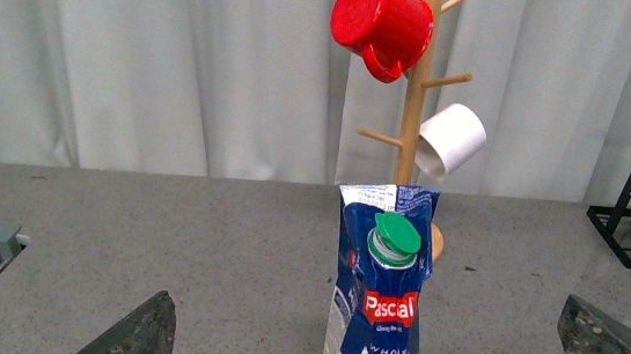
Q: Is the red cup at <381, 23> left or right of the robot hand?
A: right
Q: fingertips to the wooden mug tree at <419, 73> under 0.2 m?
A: no
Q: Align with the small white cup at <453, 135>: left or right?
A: right
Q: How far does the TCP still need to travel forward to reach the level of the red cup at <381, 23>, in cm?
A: 34.7 cm
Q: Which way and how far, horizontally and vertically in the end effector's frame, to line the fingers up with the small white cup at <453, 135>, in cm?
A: right 13.8 cm and down 10.3 cm
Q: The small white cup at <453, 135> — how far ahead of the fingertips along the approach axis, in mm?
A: 413 mm
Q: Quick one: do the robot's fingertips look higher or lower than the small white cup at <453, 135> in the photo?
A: lower
